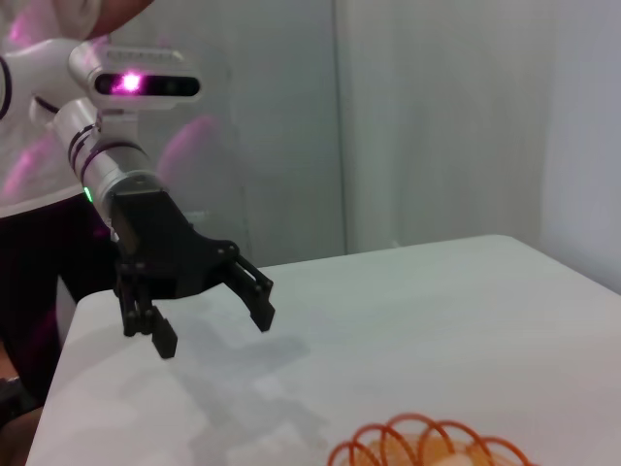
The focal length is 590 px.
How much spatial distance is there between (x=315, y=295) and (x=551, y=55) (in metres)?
0.440

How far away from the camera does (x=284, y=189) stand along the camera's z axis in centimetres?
182.3

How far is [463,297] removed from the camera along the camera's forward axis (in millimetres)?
676

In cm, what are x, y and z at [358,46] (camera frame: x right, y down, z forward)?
(10.6, -48.1, 151.0)

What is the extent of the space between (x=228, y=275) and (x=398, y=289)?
1.072 feet

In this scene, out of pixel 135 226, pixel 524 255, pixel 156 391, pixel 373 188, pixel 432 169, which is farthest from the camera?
pixel 373 188

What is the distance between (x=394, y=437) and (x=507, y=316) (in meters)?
0.304

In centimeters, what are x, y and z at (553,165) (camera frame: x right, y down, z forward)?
(31.9, -9.3, 79.9)

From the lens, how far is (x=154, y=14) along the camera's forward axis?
5.195 ft

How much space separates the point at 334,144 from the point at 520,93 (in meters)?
0.975

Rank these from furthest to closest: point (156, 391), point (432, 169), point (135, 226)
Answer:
point (432, 169), point (156, 391), point (135, 226)

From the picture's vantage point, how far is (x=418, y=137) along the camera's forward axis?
3.981 ft

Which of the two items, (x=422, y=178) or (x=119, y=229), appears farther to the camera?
(x=422, y=178)

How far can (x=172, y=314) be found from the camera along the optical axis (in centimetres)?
65.6

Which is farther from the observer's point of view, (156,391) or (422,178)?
(422,178)

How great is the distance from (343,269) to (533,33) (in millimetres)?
411

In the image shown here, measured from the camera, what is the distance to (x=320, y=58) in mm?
1687

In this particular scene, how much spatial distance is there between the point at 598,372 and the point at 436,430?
23.4 centimetres

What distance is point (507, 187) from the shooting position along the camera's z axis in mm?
913

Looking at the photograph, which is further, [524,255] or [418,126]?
[418,126]

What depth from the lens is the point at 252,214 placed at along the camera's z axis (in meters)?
1.832

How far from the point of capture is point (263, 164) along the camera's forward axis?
177.9 cm

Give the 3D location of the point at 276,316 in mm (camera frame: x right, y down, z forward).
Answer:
(-45, 91, 642)
